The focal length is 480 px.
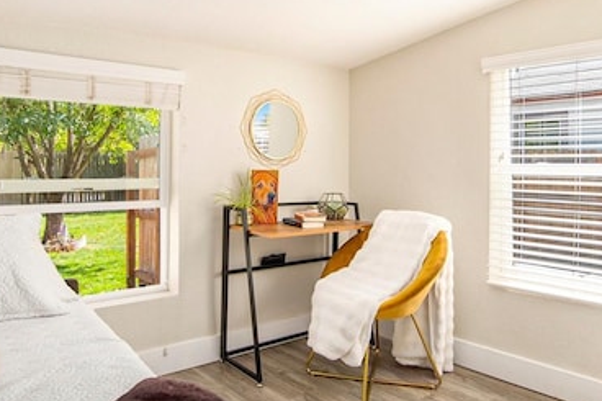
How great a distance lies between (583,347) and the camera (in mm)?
2649

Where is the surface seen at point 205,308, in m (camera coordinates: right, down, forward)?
(-0.62, 0.69, 3.23)

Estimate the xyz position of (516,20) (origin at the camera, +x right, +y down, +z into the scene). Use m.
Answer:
(1.32, -1.11, 2.79)

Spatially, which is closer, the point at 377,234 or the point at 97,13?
the point at 97,13

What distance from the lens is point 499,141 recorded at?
296 cm

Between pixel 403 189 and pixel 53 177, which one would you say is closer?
pixel 53 177

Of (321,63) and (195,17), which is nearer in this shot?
(195,17)

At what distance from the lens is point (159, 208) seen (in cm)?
310

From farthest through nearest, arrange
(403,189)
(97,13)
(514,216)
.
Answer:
(403,189)
(514,216)
(97,13)

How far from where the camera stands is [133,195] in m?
3.01

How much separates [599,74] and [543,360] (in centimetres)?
166

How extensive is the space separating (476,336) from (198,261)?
1.86m

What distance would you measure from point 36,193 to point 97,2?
1.08 metres

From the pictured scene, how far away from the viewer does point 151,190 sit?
121 inches

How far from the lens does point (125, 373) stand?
1.36 meters

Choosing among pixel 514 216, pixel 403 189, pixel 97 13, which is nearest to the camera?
pixel 97 13

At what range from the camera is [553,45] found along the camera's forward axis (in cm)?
264

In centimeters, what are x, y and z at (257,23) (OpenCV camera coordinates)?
(-26, -107, 280)

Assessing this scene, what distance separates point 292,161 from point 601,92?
2.02 metres

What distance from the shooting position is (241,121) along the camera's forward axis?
3.27 meters

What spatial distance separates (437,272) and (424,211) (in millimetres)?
723

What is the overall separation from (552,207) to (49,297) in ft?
8.58

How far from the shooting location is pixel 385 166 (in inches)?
143
